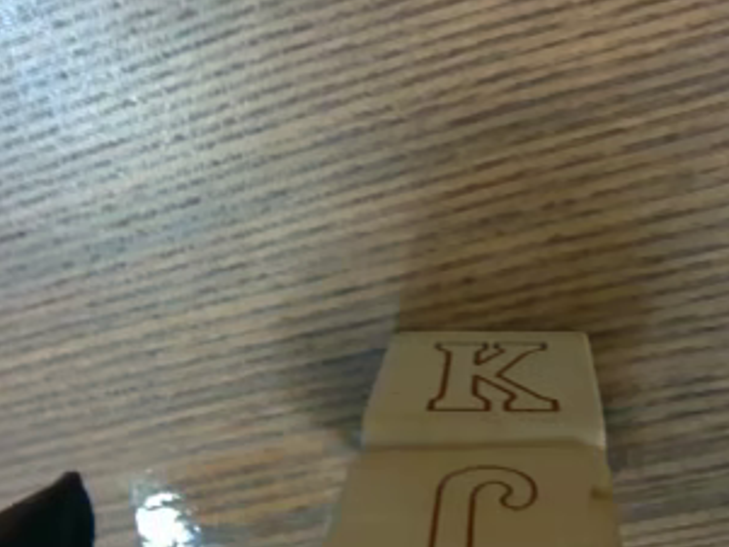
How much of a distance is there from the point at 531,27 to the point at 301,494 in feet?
0.29

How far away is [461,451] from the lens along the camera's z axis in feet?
0.31

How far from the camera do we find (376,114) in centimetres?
11.5

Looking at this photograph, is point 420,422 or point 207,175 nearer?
point 420,422

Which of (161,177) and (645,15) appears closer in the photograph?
(645,15)

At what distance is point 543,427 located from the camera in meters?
0.10

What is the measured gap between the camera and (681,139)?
107 mm

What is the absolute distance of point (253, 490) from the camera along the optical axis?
5.68 inches

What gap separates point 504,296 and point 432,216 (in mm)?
17

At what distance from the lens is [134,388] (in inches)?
5.55

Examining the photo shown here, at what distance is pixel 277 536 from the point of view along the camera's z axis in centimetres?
14.7

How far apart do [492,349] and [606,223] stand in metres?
0.03

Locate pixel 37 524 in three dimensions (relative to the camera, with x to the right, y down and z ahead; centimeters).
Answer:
(-3.4, 2.7, 9.0)

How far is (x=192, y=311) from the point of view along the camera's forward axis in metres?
0.13

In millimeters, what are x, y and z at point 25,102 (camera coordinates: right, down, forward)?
(-51, -26, 126)

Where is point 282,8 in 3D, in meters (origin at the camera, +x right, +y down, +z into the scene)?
(-0.011, -0.038, 0.113)

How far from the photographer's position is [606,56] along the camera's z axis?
10.5cm

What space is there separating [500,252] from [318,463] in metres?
0.05

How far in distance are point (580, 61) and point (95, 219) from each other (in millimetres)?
79

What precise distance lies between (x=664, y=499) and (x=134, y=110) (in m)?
0.11
